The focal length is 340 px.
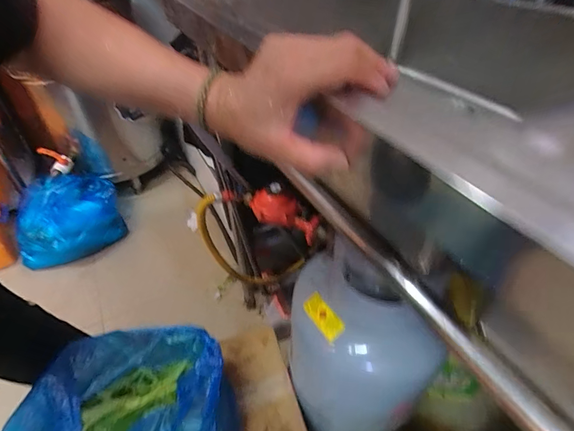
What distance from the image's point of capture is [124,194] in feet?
4.621

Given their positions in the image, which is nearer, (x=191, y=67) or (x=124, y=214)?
(x=191, y=67)

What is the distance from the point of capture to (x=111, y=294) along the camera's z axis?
1223mm

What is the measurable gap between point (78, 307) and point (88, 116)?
27.04 inches

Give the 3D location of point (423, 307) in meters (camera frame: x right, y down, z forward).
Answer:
(0.125, 0.084, 0.311)

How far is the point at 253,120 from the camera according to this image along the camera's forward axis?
25.3 cm

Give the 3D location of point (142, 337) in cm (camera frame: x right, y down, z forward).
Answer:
(-27.3, 23.0, 64.3)

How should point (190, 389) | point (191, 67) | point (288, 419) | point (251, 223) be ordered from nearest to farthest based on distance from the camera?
point (191, 67) < point (190, 389) < point (288, 419) < point (251, 223)

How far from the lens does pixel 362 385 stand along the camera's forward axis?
580mm

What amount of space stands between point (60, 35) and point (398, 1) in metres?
0.521

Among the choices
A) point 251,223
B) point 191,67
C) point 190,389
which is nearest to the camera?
point 191,67

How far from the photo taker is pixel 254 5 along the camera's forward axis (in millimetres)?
498

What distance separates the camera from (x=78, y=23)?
0.271m

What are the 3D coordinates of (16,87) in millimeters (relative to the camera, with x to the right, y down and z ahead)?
(-912, -430, 1145)

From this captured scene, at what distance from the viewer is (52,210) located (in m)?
1.161

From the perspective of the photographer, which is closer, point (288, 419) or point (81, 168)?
point (288, 419)

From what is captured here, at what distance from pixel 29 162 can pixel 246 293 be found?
3.837 ft

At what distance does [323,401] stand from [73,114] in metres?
1.259

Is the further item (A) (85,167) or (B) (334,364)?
(A) (85,167)

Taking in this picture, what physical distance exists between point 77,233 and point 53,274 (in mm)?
185

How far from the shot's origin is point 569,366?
0.519 metres

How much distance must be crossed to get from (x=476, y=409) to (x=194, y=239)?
3.372ft

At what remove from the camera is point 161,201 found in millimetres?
1375
